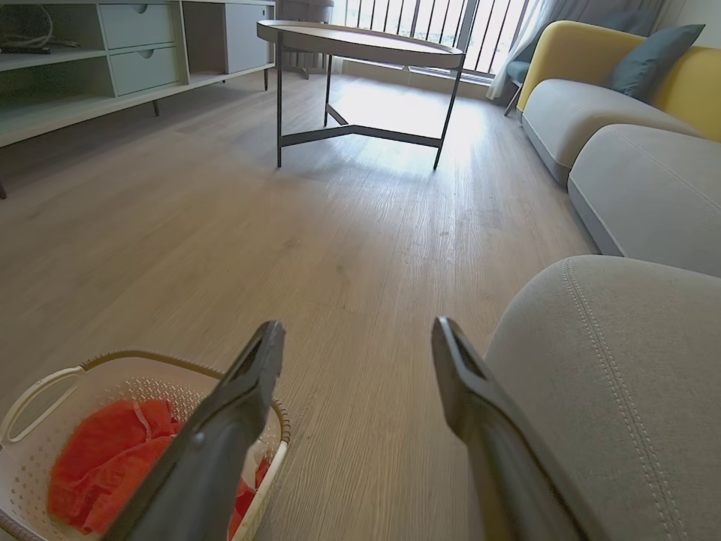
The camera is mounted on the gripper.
Query: camera to the spot at (x=424, y=451) distance pls
(Unit: inches)
Result: Roughly 23.6 inches from the viewpoint.
Query: Quick sanity check: the spot at (x=297, y=421) more than 12 inches out from the camera? Answer yes or no.
Result: Yes
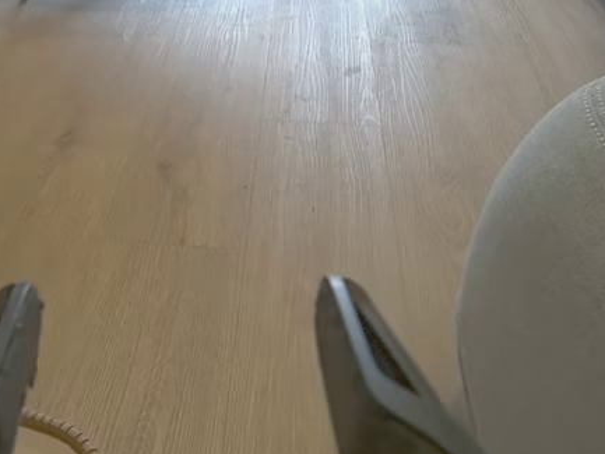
Query: camera to the spot at (x=383, y=17) distance pls
(Unit: inches)
Result: Roughly 53.5 inches from the viewpoint.
Query: Quick sanity check: the spot at (x=140, y=24) more than 100 inches out from the camera? Answer yes or no.
Result: No
